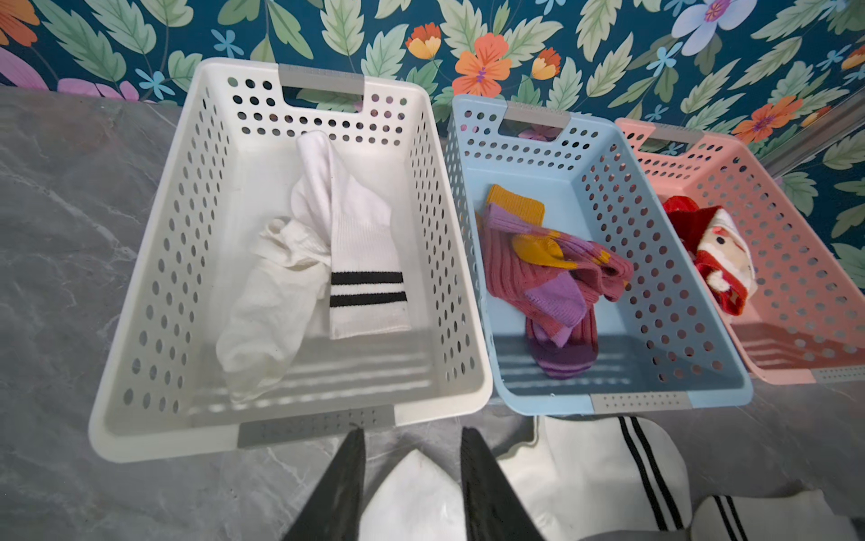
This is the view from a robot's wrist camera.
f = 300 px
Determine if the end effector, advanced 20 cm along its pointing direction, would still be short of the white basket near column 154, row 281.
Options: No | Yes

No

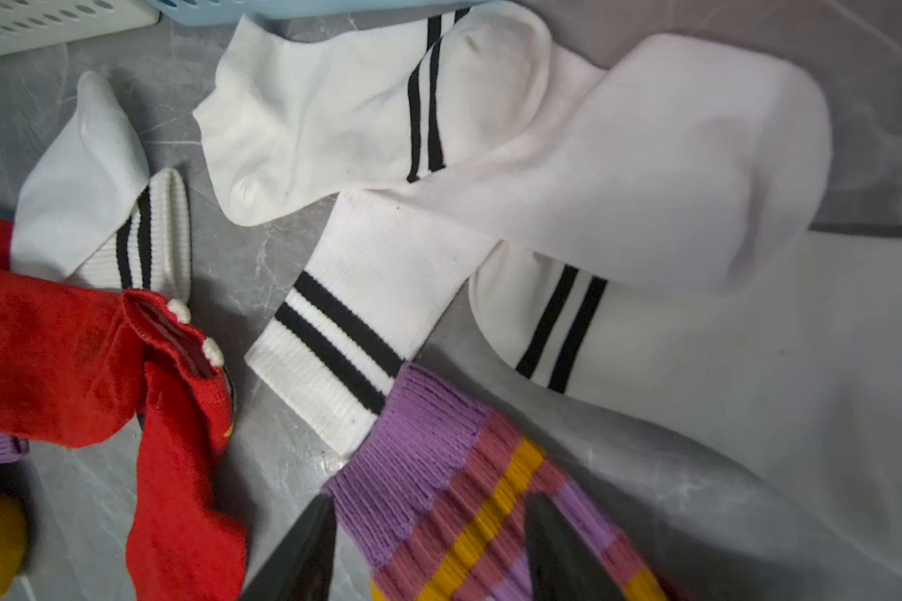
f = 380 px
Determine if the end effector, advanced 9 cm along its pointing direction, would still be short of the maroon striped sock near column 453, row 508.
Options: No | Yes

No

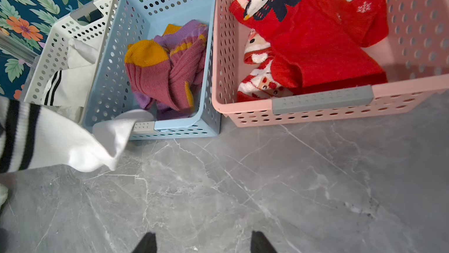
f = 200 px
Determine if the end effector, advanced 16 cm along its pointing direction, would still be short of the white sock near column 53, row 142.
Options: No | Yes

No

